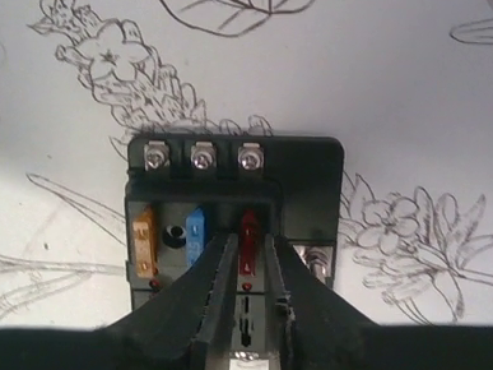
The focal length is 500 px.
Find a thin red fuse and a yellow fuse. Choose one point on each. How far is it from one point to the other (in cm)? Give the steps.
Thin red fuse: at (249, 236), depth ≈ 15.2 cm
Yellow fuse: at (144, 232), depth ≈ 15.1 cm
Offset across the image ≈ 3.1 cm
Depth offset = 15.2 - 15.1 = 0.1 cm
Distance = √(offset across the image² + depth offset²) = √(3.1² + 0.1²) = 3.1 cm
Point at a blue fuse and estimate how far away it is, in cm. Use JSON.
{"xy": [195, 221], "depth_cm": 14.7}
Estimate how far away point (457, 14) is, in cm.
15.3
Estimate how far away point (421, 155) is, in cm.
16.8
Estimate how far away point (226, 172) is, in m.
0.16
